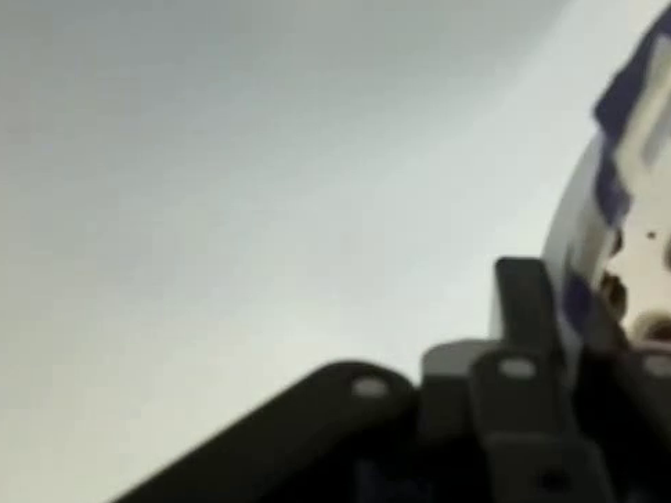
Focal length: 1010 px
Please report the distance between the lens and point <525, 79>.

About 9.1 inches

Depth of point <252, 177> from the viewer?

About 8.6 inches

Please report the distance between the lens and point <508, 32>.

About 8.8 inches

